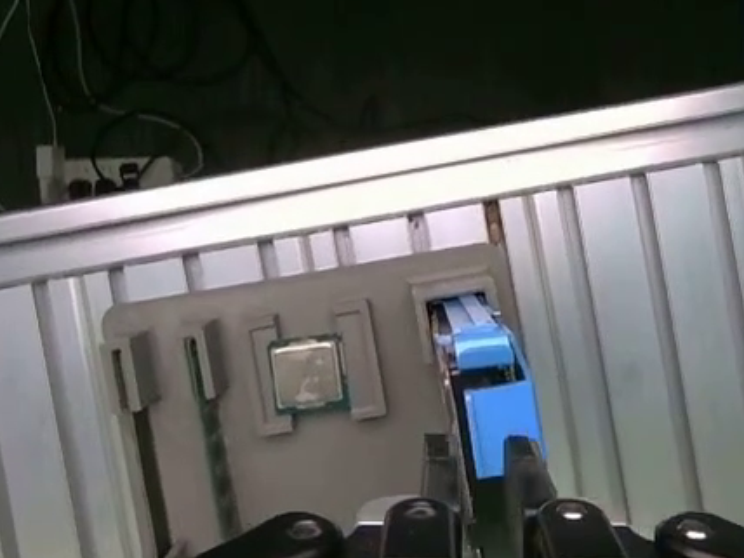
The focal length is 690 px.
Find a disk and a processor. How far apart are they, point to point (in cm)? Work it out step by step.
Disk: pixel (480, 357), depth ≈ 20.3 cm
Processor: pixel (308, 376), depth ≈ 33.9 cm
Difference across the image ≈ 8.8 cm
Depth difference = 33.9 − 20.3 = 13.6 cm
Straight-line distance = √(difference across the image² + depth difference²) = √(8.8² + 13.6²) = 16.2 cm
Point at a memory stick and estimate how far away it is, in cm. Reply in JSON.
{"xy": [211, 442], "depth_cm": 33.1}
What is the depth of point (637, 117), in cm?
36.3
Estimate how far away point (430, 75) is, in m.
1.200
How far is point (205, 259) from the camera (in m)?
0.358
